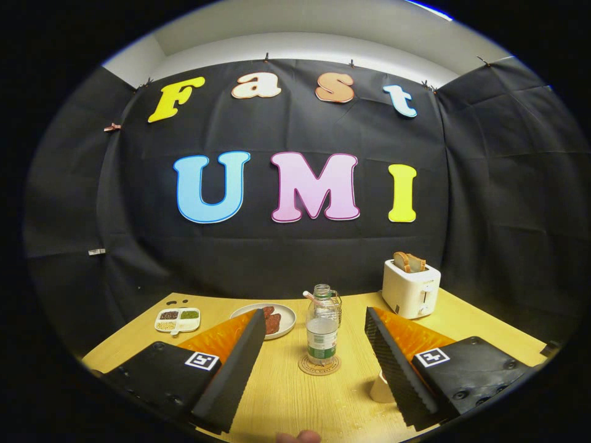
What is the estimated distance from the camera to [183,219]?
714mm

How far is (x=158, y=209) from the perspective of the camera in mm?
703

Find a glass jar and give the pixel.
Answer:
(335, 306)

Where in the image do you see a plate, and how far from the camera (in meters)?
(287,317), 0.546 meters

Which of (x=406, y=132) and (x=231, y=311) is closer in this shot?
(x=231, y=311)

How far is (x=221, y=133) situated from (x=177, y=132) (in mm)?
227

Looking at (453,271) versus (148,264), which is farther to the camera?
(453,271)

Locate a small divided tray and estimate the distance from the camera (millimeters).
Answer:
[178,320], 465 millimeters

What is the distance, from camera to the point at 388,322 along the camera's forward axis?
10.7cm

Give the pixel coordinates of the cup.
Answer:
(381, 389)

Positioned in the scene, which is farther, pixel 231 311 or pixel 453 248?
pixel 453 248

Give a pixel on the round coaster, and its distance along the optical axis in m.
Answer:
(319,365), 0.316 m

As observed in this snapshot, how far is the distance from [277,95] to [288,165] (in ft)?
1.413

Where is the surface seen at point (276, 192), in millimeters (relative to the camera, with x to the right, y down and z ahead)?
(-74, -126, 748)

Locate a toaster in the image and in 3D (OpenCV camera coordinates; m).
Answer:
(410, 288), at (0.294, 0.198, 0.432)

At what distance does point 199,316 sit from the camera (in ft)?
1.700

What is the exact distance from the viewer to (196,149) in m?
0.715

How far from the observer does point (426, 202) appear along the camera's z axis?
83.4cm

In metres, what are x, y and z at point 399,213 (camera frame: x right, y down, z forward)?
(0.456, -0.043, 0.810)

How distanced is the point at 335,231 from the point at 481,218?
787 millimetres

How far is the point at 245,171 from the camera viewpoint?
0.738 meters

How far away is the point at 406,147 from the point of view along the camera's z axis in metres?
0.820

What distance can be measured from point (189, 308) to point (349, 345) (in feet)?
1.722
